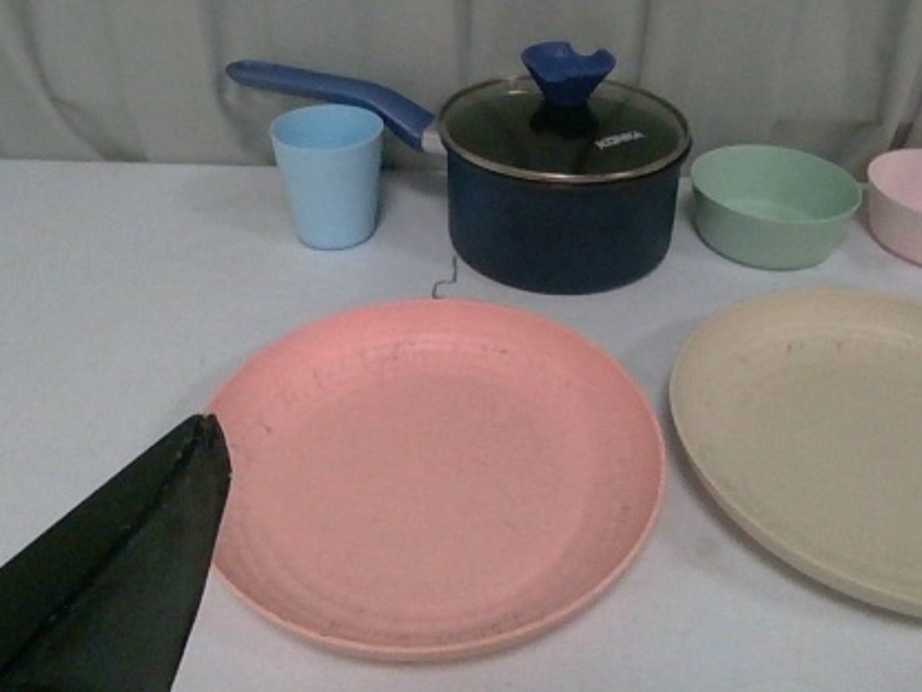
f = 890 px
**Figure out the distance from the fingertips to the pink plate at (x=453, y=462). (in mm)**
360 millimeters

